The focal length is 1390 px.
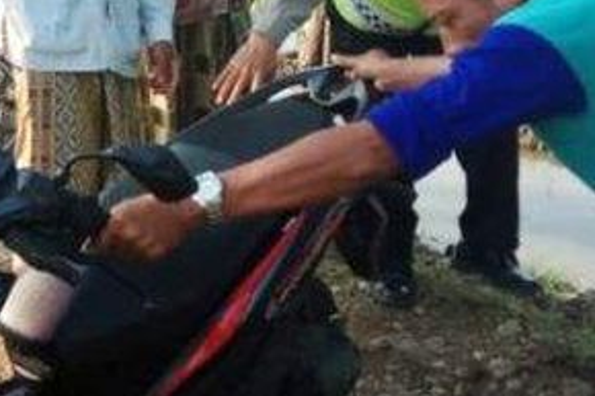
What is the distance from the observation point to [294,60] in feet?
19.4

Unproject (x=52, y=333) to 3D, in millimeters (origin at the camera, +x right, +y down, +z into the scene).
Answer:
(-433, 240, 2437)

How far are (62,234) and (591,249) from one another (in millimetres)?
3556

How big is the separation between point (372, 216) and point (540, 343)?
0.98 metres

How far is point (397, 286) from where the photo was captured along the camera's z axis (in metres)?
4.07

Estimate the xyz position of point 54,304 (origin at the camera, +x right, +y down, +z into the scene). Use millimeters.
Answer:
(-434, 191, 2461)

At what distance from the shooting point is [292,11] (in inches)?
135

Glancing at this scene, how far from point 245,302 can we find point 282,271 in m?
0.10

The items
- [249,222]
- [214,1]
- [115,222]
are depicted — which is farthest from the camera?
[214,1]

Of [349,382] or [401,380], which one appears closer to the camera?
[349,382]

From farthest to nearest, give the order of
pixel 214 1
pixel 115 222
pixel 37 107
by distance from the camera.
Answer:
1. pixel 214 1
2. pixel 37 107
3. pixel 115 222

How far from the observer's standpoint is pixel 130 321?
247 cm

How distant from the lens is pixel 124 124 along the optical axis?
11.3 feet

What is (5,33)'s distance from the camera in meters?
3.37

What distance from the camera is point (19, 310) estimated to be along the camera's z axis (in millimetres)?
2498

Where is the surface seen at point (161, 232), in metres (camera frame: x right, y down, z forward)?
(-0.21, 0.05, 2.12)

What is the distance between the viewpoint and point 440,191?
19.3ft

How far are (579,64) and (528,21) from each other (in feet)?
0.30

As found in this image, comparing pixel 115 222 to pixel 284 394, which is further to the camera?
pixel 284 394

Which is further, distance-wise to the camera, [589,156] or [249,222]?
[249,222]

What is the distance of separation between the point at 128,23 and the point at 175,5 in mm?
415

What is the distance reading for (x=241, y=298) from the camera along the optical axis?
8.31 feet

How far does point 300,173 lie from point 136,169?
299mm
